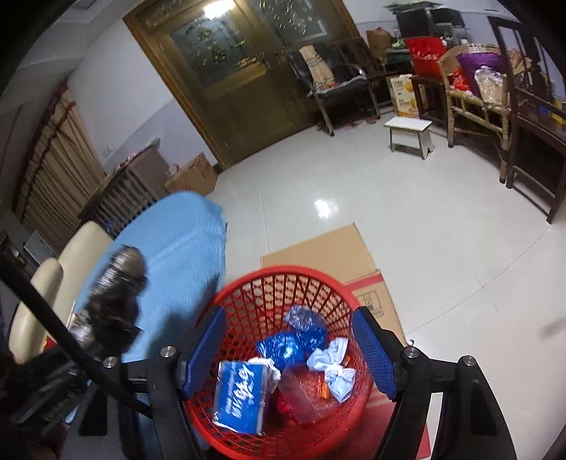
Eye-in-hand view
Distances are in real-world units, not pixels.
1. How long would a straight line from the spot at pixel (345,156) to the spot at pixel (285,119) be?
118.0 cm
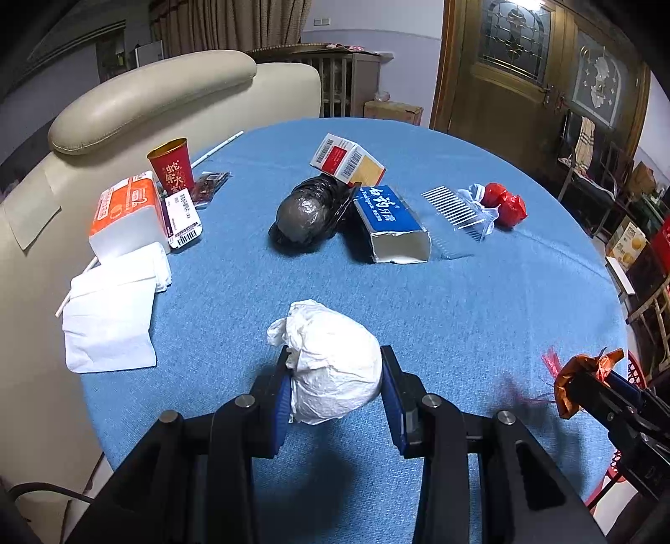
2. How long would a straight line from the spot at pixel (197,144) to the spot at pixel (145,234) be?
37.2 cm
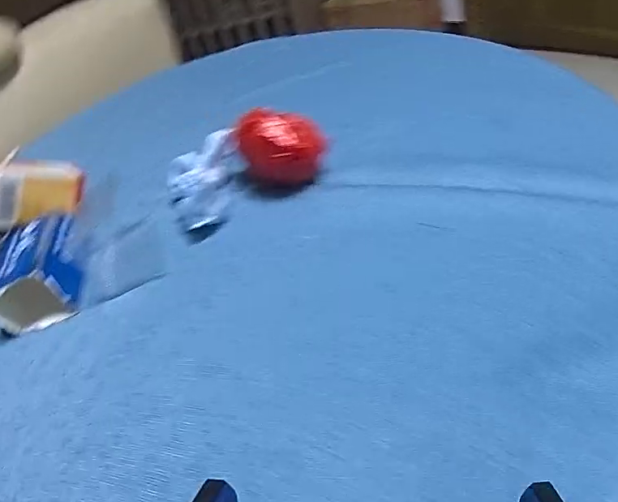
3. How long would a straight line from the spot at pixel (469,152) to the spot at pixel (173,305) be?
21.4 cm
